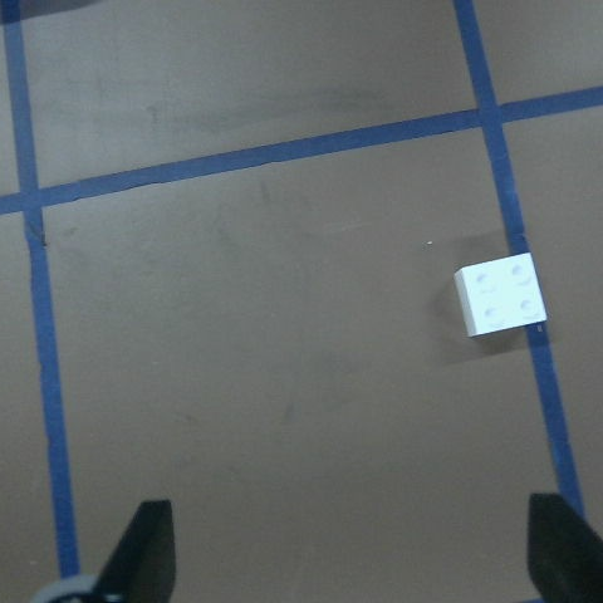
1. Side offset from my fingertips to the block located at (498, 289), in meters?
Roughly 0.076 meters to the right.
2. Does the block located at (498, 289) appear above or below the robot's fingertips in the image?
The block located at (498, 289) appears above the robot's fingertips in the image.
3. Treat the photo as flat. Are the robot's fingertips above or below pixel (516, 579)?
The robot's fingertips appear above pixel (516, 579) in the photo.
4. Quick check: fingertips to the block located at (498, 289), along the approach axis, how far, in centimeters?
11.2 centimeters from the fingertips.
